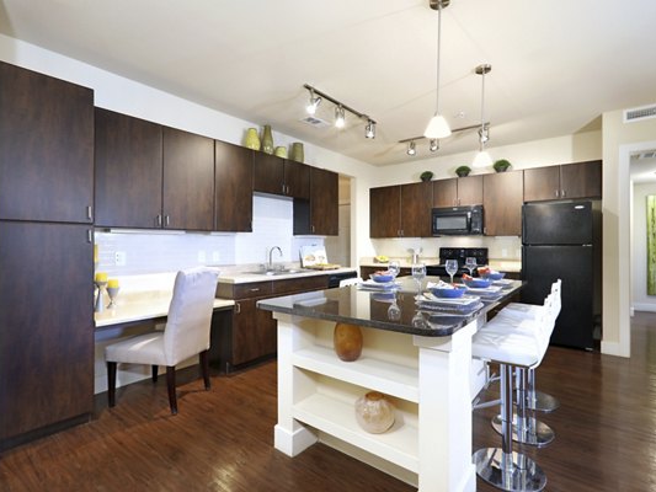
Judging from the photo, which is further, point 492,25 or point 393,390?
point 492,25

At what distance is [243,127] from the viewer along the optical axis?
3.82 m

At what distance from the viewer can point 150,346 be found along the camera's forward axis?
2460mm

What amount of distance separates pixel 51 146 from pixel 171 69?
1129mm

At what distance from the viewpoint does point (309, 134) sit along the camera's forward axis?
428cm

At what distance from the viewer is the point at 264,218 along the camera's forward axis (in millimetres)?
4123

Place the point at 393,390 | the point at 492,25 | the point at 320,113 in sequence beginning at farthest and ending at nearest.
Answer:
1. the point at 320,113
2. the point at 492,25
3. the point at 393,390

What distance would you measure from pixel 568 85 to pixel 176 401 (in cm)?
409

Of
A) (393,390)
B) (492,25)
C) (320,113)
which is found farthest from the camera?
(320,113)

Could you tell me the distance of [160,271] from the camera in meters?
3.16

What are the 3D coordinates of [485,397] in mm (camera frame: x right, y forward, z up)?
(1204, 2566, -1159)

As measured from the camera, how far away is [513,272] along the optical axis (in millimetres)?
4151

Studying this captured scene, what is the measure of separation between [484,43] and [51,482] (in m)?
3.60

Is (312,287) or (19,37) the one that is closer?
(19,37)

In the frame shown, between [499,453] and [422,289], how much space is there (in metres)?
1.03

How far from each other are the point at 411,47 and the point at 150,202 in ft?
7.56

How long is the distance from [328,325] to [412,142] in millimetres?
3245

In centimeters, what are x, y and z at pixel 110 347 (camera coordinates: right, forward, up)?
(-156, 251, -73)

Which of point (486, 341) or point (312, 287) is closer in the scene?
point (486, 341)

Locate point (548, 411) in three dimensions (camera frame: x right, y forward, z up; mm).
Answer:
(1534, 2324, -1151)

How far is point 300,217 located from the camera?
173 inches

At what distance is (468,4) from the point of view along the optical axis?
77.0 inches

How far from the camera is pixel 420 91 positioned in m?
3.09
